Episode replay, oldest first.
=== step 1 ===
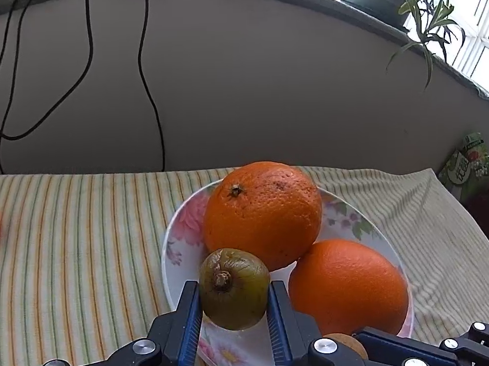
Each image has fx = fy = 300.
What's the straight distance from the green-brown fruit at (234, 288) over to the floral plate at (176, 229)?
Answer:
Around 84 millimetres, point to point.
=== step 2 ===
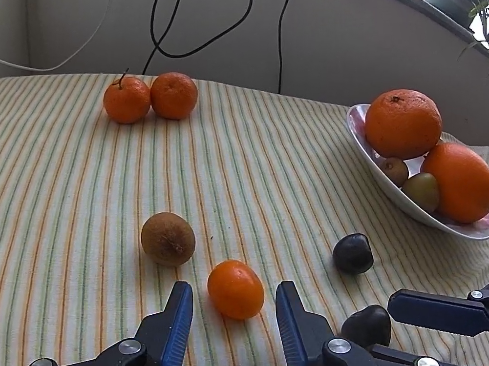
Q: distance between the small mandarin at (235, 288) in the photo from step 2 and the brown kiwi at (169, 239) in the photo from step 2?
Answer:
Straight line: 37 millimetres.
